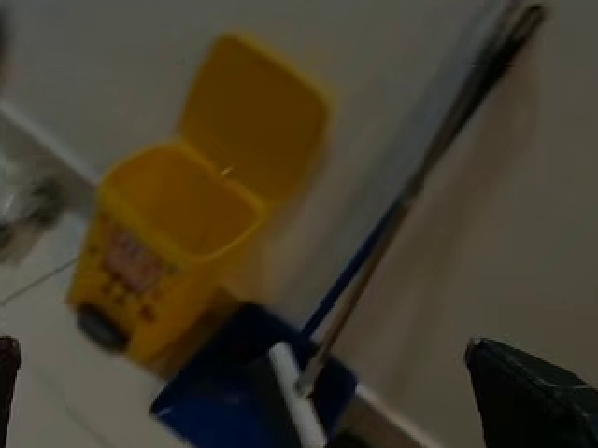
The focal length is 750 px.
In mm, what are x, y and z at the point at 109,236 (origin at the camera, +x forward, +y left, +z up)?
(919, 236, -15)

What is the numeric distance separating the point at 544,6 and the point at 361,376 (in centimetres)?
53.1

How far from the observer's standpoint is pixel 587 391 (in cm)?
9.3

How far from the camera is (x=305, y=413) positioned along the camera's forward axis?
0.985m

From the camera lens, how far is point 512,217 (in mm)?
913

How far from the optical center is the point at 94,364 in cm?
97.0

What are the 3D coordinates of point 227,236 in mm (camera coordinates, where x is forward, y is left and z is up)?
(1053, 100, -18)

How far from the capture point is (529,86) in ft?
2.828

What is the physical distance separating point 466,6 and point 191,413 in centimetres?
60.0

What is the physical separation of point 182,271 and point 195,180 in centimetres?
18.6

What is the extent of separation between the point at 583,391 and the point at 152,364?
96.7 cm

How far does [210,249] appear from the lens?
106.4 cm

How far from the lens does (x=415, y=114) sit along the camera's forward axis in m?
0.907

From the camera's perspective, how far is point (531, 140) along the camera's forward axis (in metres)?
0.879

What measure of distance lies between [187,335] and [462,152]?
17.81 inches

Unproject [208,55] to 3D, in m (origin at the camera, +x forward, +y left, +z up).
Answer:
(0.969, 0.116, 0.216)

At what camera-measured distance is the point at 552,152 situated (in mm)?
877

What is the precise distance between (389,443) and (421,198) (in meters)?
0.371
